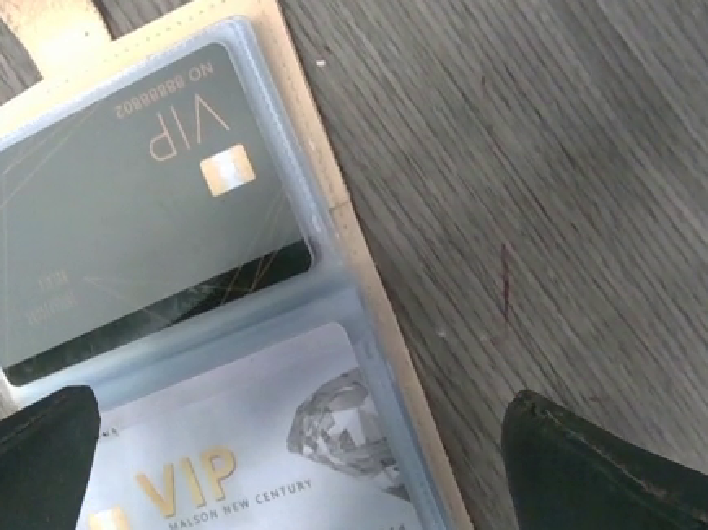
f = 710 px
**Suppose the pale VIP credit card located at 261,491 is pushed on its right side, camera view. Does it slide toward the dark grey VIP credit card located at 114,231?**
yes

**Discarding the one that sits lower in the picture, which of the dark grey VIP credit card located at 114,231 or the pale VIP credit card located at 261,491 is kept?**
the dark grey VIP credit card

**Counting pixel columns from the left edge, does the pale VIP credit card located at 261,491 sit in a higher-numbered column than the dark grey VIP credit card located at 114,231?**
yes

